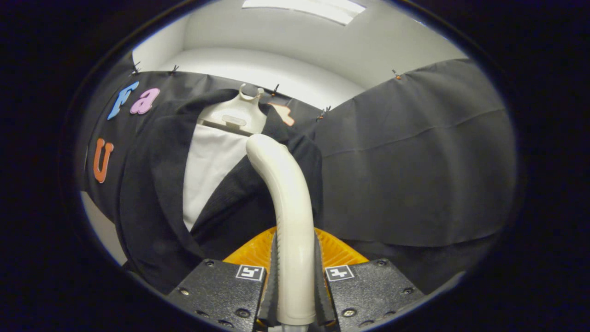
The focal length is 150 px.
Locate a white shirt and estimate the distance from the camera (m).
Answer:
[209,166], 0.190 m

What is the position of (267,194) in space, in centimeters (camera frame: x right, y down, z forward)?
(-4.7, 4.3, 21.3)

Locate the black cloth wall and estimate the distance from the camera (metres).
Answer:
(415, 161), 0.331 metres

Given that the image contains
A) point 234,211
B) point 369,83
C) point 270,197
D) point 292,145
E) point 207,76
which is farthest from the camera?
point 369,83

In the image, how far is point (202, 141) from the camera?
0.19 m

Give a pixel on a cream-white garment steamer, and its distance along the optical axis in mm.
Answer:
(286, 203), 115 mm

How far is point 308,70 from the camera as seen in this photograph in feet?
5.66

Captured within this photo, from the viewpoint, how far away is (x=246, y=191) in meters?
0.19

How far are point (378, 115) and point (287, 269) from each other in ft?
2.01

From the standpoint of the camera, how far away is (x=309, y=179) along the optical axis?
26.4 cm

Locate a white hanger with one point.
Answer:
(237, 115)

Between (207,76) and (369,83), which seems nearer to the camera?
(207,76)

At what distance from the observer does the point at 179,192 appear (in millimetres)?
150

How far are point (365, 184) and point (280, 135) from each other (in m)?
0.36

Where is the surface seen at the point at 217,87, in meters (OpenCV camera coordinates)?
(-0.473, -0.541, 0.629)

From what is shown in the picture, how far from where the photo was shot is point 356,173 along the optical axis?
52.1cm

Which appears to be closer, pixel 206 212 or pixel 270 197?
pixel 206 212

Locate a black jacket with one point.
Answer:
(152, 193)

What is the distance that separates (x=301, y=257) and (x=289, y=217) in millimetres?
37

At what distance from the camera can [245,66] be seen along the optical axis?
1337 millimetres

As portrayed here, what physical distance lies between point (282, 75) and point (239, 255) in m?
2.04

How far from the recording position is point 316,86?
169.5 centimetres
